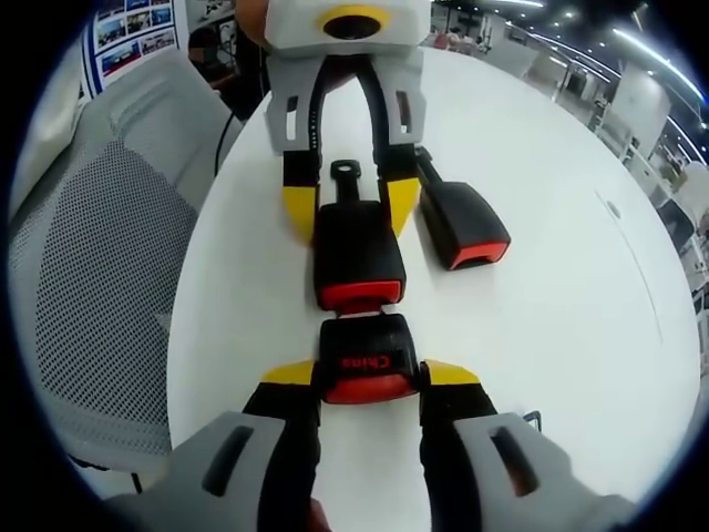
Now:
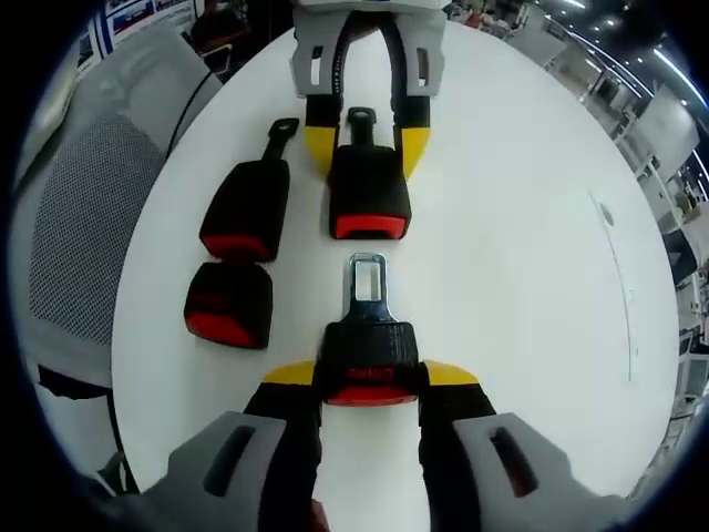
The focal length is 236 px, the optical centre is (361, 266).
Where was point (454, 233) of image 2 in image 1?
[525, 253]
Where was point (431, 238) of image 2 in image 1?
[513, 261]
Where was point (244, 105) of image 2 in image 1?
hidden
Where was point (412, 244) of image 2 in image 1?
[502, 267]
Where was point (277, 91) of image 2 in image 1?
hidden
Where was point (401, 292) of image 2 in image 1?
[507, 309]
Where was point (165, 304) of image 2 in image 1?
[254, 366]
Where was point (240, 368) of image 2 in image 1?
[382, 419]
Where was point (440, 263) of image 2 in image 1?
[524, 280]
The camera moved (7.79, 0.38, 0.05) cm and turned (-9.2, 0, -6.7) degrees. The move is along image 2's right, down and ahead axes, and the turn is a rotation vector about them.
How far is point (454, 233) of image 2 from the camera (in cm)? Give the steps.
Match in image 1: (525, 253)
Lens distortion: too large to triangulate
Estimated depth ≈ 17.2 cm
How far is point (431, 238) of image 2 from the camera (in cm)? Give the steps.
Match in image 1: (513, 261)
Lens distortion: too large to triangulate
Estimated depth ≈ 16.8 cm
